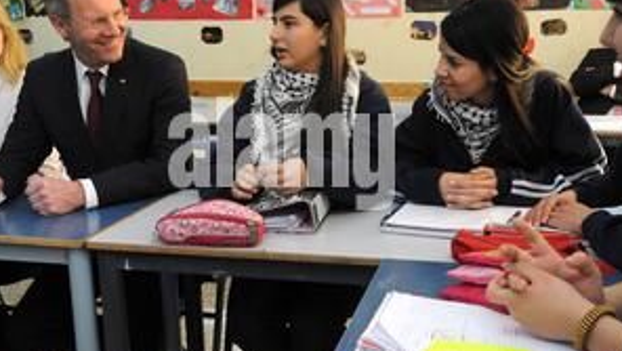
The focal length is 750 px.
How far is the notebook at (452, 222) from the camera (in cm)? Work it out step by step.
Edges: (383, 218), (507, 223)
Physical size ≈ 29.0 cm
Size in pixels = sqrt((507 - 383)^2 + (223 - 218)^2) = 124 px
Depth = focal length * physical size / size in pixels = 750 * 29.0 / 124 = 175.4 cm
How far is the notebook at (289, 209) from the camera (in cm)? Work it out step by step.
Edges: (249, 206), (329, 207)
Physical size ≈ 18.9 cm
Size in pixels = sqrt((329 - 249)^2 + (207 - 206)^2) = 80 px
Depth = focal length * physical size / size in pixels = 750 * 18.9 / 80 = 177.2 cm
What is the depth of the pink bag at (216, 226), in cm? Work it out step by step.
Edges: (156, 224), (266, 228)
Physical size ≈ 24.2 cm
Size in pixels = sqrt((266 - 156)^2 + (228 - 224)^2) = 110 px
Depth = focal length * physical size / size in pixels = 750 * 24.2 / 110 = 165.0 cm
